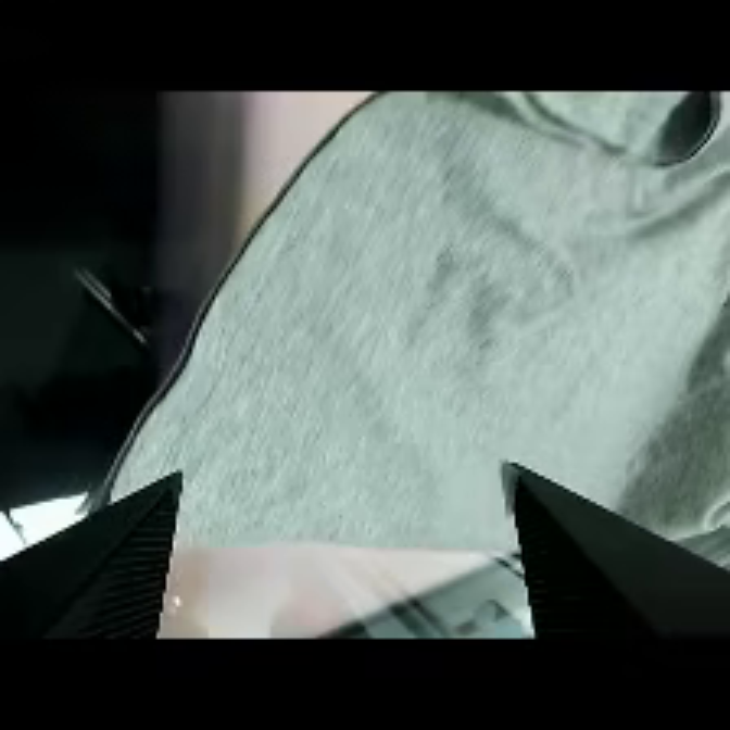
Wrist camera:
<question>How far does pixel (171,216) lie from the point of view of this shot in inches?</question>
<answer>9.3</answer>
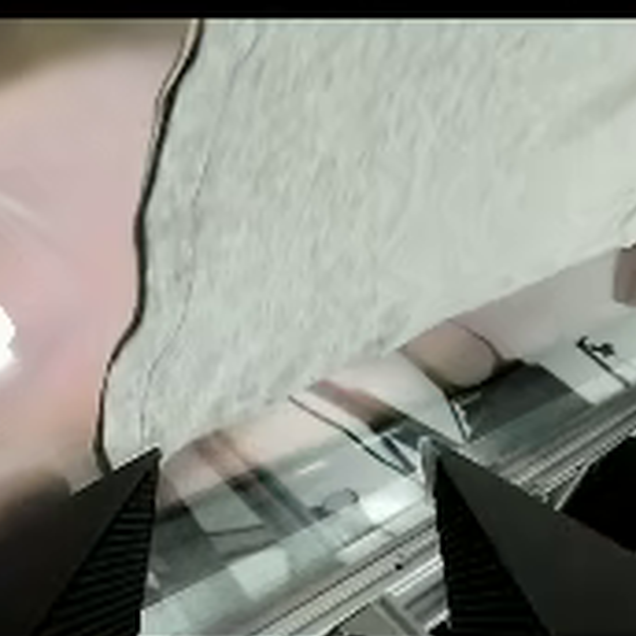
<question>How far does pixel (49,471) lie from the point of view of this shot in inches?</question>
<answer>10.0</answer>
